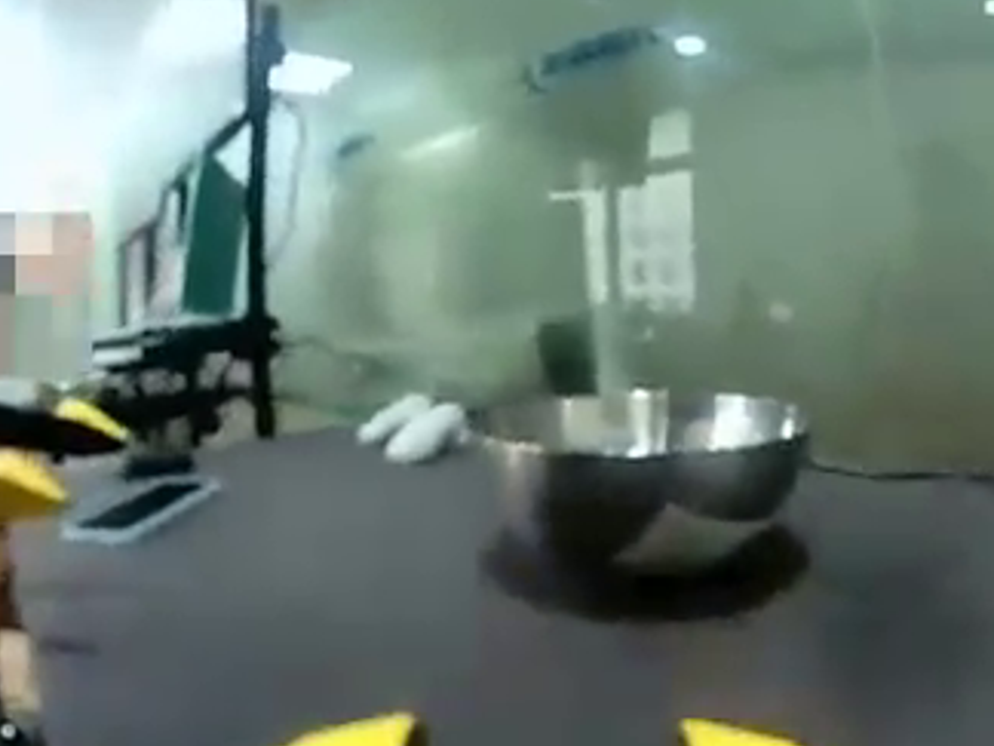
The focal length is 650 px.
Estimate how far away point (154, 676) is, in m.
0.244
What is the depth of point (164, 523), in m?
0.454
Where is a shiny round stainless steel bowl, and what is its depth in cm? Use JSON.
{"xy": [618, 483], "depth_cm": 28.4}
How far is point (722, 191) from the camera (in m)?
0.701
